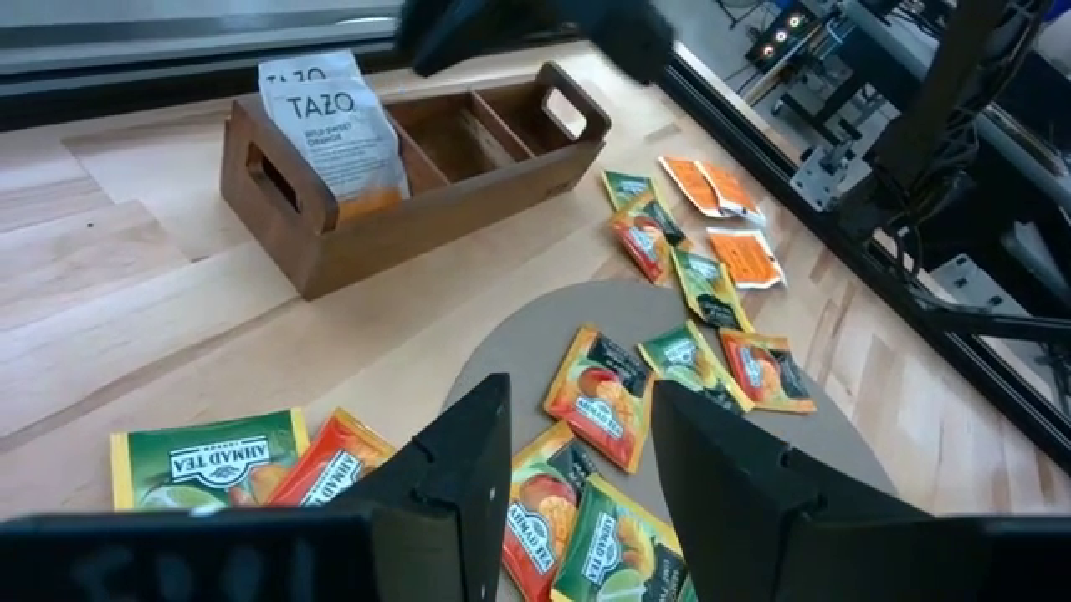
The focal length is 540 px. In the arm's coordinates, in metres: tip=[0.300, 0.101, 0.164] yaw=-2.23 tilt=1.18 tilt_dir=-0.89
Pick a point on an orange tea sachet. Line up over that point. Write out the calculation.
Orange tea sachet: pixel (599, 387)
Where the gripper would land: (369, 599)
Gap right in the picture: about 0.105 m
Gap up in the picture: about 0.126 m
Picture right, in the arm's axes = (cos(yaw), sin(yaw)) = (cos(-2.23), sin(-2.23)) = (-0.612, -0.790)
Picture up, in the arm's axes = (-sin(yaw), cos(yaw)) = (0.790, -0.612)
Move = gap right * picture right + gap up * picture up = 0.105 * (-0.612, -0.790) + 0.126 * (0.790, -0.612) = (0.035, -0.160) m
New position = tip + move = (0.300, 0.101) + (0.035, -0.160) = (0.335, -0.059) m
Length of the move = sqrt(0.035^2 + (-0.160)^2) = 0.164 m
Lined up before the move (within 0.02 m)? 0.164 >= 0.02, so no
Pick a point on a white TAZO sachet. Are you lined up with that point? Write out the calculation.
White TAZO sachet: pixel (328, 114)
Where the gripper would land: (369, 599)
Gap right in the picture: about -0.085 m
Gap up in the picture: about 0.191 m
Picture right, in the arm's axes = (cos(yaw), sin(yaw)) = (cos(-2.23), sin(-2.23)) = (-0.612, -0.790)
Picture up, in the arm's axes = (-sin(yaw), cos(yaw)) = (0.790, -0.612)
Move = gap right * picture right + gap up * picture up = -0.085 * (-0.612, -0.790) + 0.191 * (0.790, -0.612) = (0.203, -0.050) m
New position = tip + move = (0.300, 0.101) + (0.203, -0.050) = (0.503, 0.051) m
Length of the move = sqrt(0.203^2 + (-0.050)^2) = 0.209 m
Lined up (within 0.02 m)? 0.209 >= 0.02, so no
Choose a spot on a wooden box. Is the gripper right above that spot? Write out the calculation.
Wooden box: pixel (496, 126)
Where the gripper would land: (369, 599)
Gap right in the picture: about 0.004 m
Gap up in the picture: about 0.267 m
Picture right, in the arm's axes = (cos(yaw), sin(yaw)) = (cos(-2.23), sin(-2.23)) = (-0.612, -0.790)
Picture up, in the arm's axes = (-sin(yaw), cos(yaw)) = (0.790, -0.612)
Move = gap right * picture right + gap up * picture up = 0.004 * (-0.612, -0.790) + 0.267 * (0.790, -0.612) = (0.208, -0.167) m
New position = tip + move = (0.300, 0.101) + (0.208, -0.167) = (0.508, -0.066) m
Length of the move = sqrt(0.208^2 + (-0.167)^2) = 0.267 m
Lined up (within 0.02 m)? 0.267 >= 0.02, so no
